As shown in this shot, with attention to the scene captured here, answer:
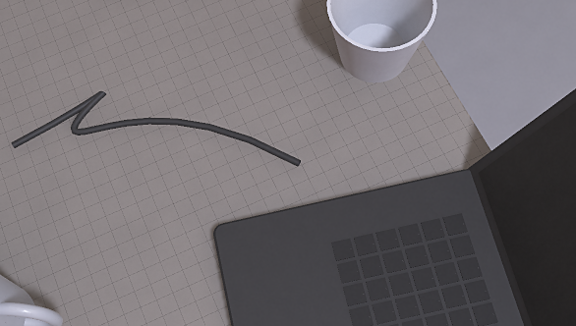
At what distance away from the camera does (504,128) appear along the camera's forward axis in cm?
165.0

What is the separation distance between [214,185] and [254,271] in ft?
0.29

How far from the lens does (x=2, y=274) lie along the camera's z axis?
65.3cm

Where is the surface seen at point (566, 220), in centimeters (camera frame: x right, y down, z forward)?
(20.1, 4.1, 56.9)

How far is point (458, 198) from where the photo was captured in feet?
2.15

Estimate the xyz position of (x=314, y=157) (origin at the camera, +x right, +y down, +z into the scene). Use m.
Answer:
(0.023, -0.005, 0.685)

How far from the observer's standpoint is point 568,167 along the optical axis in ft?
1.85

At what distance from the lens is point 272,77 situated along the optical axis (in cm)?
71.6

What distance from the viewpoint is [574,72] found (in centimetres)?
169.4

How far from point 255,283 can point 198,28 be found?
25.7cm

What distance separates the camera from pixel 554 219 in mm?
579

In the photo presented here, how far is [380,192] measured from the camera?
2.161ft

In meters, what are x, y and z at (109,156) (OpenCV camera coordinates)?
(-0.161, -0.006, 0.690)

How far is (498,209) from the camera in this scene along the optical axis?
633mm
